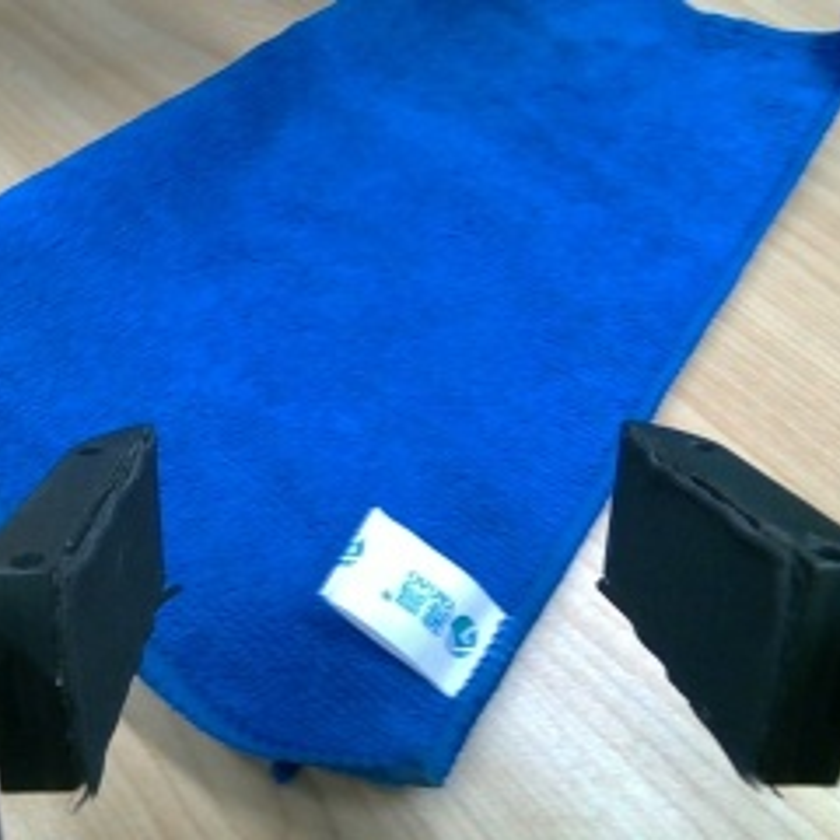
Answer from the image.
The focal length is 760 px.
| the small white tag tip-to-tip length | 33 mm |
| width (the small white tag) | 21 mm |
| distance between the small white tag at 407,596 and the blue fabric at 376,271 | 94 mm |
